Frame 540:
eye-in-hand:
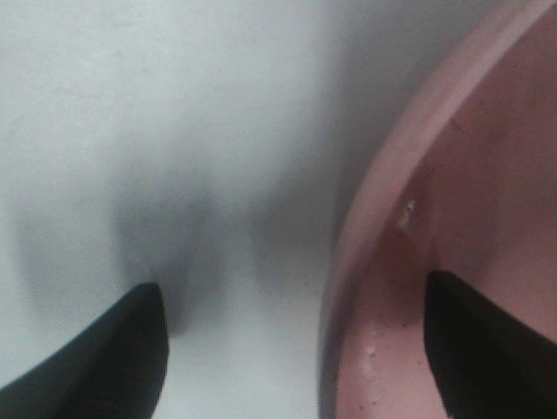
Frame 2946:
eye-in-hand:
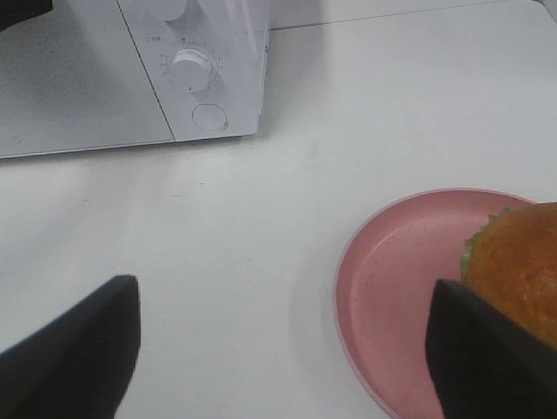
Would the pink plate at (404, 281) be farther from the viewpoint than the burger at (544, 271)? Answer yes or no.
yes
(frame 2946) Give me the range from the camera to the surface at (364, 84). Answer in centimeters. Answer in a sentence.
Its depth is about 56.6 centimeters.
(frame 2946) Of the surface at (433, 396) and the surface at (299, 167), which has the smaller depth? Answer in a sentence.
It looks like the surface at (433, 396) is nearer.
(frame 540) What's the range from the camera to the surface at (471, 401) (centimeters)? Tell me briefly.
Close to 9.8 centimeters.
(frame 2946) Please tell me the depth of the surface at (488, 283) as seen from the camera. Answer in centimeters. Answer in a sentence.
It's about 27.3 centimeters away.
